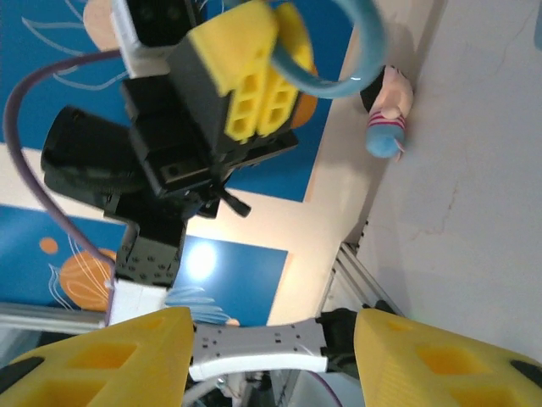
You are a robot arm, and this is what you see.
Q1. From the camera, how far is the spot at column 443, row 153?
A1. Approximately 52.8 centimeters.

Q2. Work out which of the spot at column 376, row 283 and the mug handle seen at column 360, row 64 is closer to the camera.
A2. The mug handle seen at column 360, row 64.

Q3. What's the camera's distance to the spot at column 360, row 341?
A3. Approximately 8.9 centimeters.

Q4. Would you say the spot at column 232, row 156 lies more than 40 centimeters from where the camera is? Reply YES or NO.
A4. NO.

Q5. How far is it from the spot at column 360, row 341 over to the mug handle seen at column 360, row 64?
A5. Approximately 9.6 centimeters.

